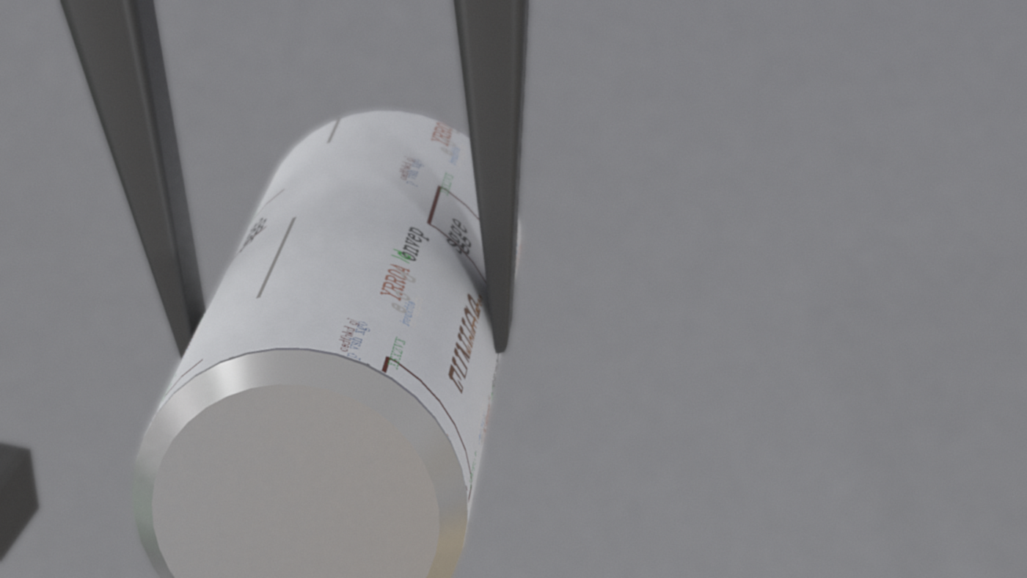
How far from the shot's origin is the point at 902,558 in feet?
6.148

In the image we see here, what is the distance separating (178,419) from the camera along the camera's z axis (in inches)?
15.35

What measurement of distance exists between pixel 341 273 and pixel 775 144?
75.79 inches

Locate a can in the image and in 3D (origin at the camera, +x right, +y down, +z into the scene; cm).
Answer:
[334, 372], at (-2.7, 1.3, 38.6)

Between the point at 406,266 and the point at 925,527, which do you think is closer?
the point at 406,266

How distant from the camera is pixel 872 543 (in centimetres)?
188.7

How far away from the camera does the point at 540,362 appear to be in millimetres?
2062

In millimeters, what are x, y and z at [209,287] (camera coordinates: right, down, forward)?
(-257, -1, 2145)

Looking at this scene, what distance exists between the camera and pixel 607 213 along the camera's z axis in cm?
223.2

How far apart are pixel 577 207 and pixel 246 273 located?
71.37 inches

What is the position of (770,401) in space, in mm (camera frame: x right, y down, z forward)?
(205, 90, 2021)

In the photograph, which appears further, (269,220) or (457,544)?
(269,220)

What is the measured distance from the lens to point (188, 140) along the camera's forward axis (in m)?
2.327

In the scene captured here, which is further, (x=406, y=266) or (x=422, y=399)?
(x=406, y=266)

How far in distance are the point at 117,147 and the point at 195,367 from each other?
0.189 ft

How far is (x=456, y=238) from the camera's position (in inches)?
17.93

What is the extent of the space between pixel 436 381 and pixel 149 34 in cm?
8.4

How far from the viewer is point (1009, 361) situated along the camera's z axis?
206.2 cm
